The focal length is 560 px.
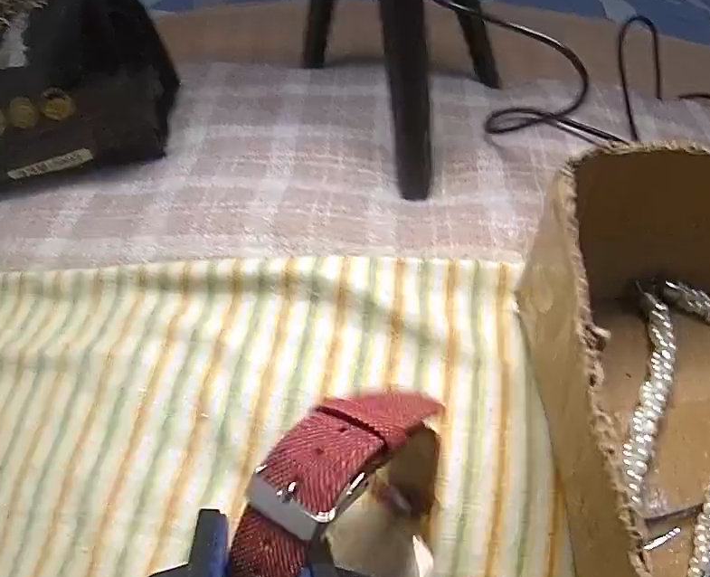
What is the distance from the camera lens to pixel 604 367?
0.543 ft

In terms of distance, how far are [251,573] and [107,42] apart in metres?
0.217

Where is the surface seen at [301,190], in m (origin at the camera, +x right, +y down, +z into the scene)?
(-0.022, -0.042, 0.234)

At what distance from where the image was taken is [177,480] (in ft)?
0.495

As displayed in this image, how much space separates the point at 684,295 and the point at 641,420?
5.9 centimetres

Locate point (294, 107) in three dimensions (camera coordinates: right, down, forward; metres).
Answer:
(-0.028, -0.095, 0.278)

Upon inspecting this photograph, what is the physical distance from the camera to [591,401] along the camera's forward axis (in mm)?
101

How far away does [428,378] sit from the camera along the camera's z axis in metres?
0.171

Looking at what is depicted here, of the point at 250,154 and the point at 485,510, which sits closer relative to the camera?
the point at 485,510

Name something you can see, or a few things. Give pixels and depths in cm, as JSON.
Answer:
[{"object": "red watch strap", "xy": [319, 493], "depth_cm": 9.9}]

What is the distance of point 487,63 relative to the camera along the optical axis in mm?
290

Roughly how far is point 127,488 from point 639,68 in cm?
37.4

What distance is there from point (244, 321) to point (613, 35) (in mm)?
348

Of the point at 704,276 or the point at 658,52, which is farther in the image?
the point at 658,52

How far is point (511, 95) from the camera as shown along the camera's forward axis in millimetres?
287

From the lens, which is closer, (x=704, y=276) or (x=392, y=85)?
(x=704, y=276)

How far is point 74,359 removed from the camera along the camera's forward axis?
178 millimetres

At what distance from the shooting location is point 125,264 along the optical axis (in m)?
0.200
